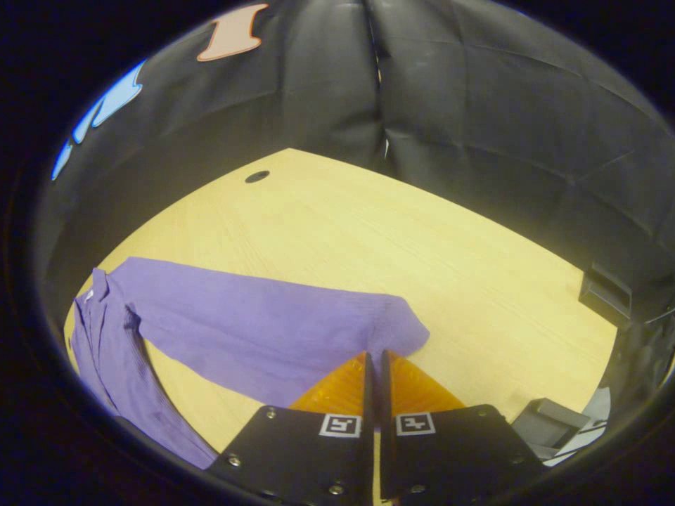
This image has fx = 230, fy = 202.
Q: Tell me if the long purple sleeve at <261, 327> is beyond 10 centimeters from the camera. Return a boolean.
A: true
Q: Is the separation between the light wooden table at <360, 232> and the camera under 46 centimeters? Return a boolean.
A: true
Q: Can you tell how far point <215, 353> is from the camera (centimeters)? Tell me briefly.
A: 15.3 centimeters or so.
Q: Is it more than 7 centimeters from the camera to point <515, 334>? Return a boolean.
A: true
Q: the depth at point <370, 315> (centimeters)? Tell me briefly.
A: Close to 15.7 centimeters.
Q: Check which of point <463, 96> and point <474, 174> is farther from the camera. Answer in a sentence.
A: Point <474, 174> is the farther one.
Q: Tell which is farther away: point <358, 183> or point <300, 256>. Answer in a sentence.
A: Point <358, 183> is further away.
